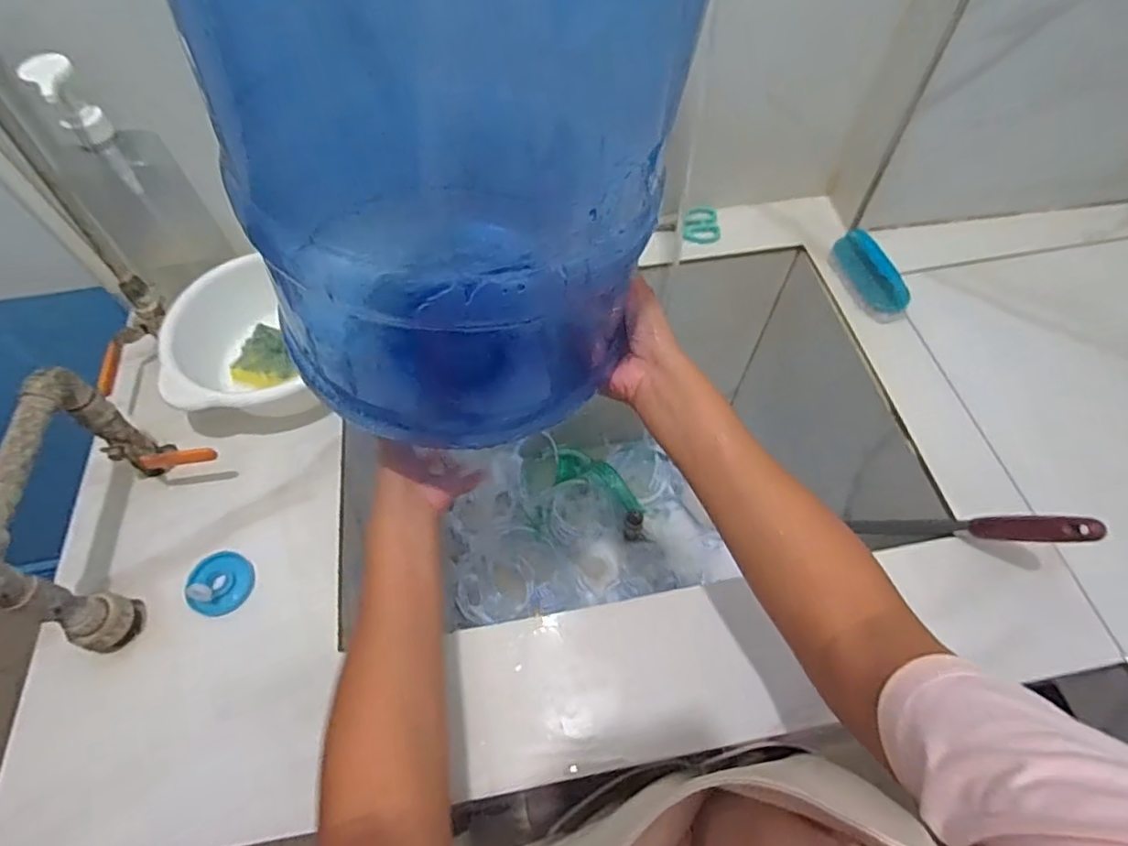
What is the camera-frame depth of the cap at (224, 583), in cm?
54.8
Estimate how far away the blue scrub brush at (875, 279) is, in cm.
70.9
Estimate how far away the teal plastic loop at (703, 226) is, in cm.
78.0
